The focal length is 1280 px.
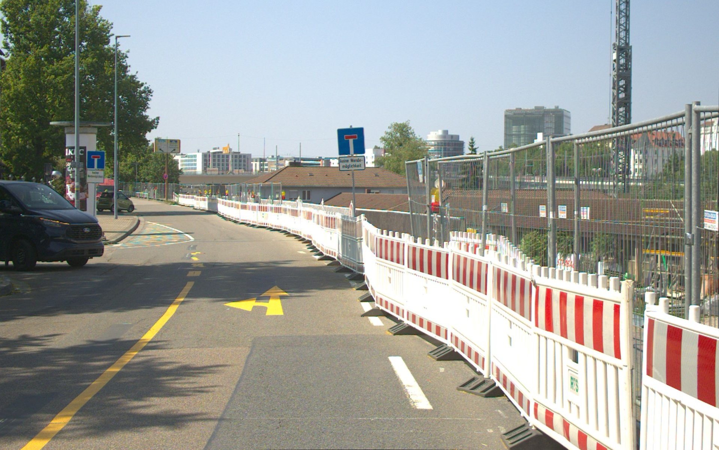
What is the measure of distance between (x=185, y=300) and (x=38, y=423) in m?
10.3

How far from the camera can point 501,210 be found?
12944 mm

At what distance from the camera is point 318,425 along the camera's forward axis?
873 centimetres

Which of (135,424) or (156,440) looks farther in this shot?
(135,424)

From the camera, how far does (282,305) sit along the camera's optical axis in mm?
18420

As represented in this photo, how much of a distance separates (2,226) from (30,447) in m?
20.2

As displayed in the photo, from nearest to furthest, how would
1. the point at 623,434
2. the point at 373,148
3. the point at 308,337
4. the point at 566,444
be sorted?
the point at 623,434
the point at 566,444
the point at 308,337
the point at 373,148

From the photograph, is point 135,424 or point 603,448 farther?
point 135,424

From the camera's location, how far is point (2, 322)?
17.0 m

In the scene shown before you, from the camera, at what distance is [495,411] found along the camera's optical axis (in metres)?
9.41

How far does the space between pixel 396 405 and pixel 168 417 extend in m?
1.76

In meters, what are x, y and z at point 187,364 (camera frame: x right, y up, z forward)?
(-1.59, -1.34, 12.06)

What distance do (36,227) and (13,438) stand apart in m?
19.1

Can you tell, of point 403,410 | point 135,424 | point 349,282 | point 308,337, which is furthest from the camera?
point 349,282

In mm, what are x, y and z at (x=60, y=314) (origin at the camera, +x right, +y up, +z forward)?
(-4203, -1317, 18215)

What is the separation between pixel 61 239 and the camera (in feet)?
88.3

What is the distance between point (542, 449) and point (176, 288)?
14.6m

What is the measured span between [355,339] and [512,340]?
490 cm

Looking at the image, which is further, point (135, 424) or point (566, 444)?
point (135, 424)

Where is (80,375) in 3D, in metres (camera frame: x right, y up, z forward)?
(-2.46, -1.37, 11.42)

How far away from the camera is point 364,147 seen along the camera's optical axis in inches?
1119

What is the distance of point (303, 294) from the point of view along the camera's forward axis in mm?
19867

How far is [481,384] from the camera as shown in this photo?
1020 cm
